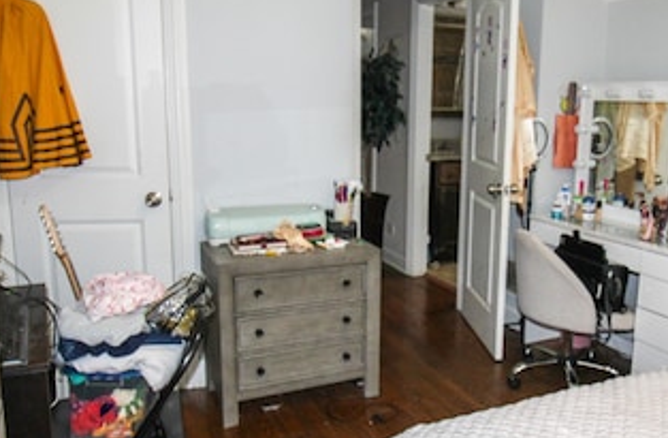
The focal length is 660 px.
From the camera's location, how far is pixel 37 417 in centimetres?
160

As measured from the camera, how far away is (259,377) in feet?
9.27

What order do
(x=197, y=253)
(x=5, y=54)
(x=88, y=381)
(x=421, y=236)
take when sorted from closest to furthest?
1. (x=88, y=381)
2. (x=5, y=54)
3. (x=197, y=253)
4. (x=421, y=236)

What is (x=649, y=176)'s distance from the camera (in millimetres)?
3235

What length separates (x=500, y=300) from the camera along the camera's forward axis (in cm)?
331

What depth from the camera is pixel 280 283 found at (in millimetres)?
2788

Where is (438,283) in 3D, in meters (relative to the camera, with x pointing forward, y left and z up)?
(4.87, -0.80, -0.48)

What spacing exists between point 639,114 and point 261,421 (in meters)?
2.40

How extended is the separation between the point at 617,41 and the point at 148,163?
104 inches

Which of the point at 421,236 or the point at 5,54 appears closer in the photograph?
the point at 5,54

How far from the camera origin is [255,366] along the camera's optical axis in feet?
9.23

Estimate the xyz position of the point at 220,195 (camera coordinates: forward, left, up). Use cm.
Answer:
(315, 51, 11)

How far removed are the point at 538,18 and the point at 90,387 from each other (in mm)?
2967

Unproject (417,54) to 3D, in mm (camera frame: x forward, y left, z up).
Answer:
(4722, -614, 1181)

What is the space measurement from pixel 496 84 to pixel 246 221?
4.76ft

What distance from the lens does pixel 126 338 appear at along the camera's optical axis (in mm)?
2054

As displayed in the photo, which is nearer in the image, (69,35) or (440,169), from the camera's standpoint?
(69,35)

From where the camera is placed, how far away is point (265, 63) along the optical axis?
10.2ft

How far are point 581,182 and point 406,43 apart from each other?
188 cm

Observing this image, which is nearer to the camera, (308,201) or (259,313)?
(259,313)

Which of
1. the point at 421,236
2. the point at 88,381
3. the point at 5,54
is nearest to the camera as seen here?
the point at 88,381

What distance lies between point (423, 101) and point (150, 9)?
2369 mm

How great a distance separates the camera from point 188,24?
2966 millimetres
